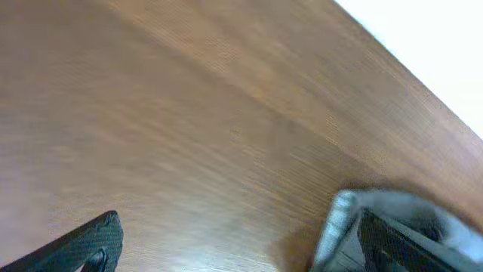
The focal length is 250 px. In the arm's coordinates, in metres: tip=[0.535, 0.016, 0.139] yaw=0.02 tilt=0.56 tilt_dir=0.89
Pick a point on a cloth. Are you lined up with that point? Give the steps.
Cloth: pixel (340, 222)
Where the gripper would land: (182, 165)
Offset right in the picture ≈ 0.196 m
Offset up in the picture ≈ -0.082 m
Picture right, in the arm's axes = (cos(yaw), sin(yaw)) = (cos(0.02), sin(0.02)) = (1.000, 0.020)
Picture up, in the arm's axes = (-sin(yaw), cos(yaw)) = (-0.020, 1.000)
Move = offset right × picture right + offset up × picture up = 0.196 × (1.000, 0.020) + (-0.082) × (-0.020, 1.000) = (0.198, -0.078) m
New position = tip + move = (0.535, 0.016) + (0.198, -0.078) = (0.733, -0.062) m
Length of the move = √(0.198² + (-0.078)²) = 0.213 m
Lined up (within 0.02 m)? 0.213 ≥ 0.02, so no
